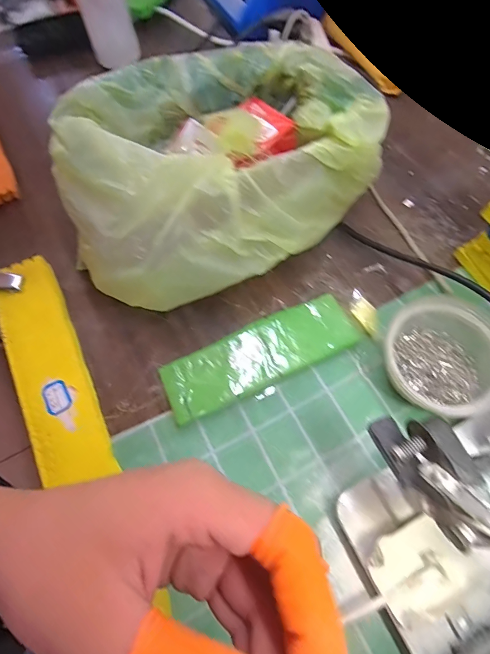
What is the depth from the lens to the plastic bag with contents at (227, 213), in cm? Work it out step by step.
Opposite edges: (52, 168), (381, 168)
Physical size parallel to the image plane: about 31.5 cm
Apparent size = 381 - 52 = 329 px
Focal length: about 370 px
Depth = focal length * physical size / apparent size = 370 * 31.5 / 329 = 35.4 cm
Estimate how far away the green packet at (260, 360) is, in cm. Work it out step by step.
Opposite edges: (168, 399), (348, 312)
Physical size parallel to the image plane: about 18.3 cm
Apparent size = sqrt((348 - 168)^2 + (399 - 312)^2) = 200 px
Depth = focal length * physical size / apparent size = 370 * 18.3 / 200 = 33.9 cm
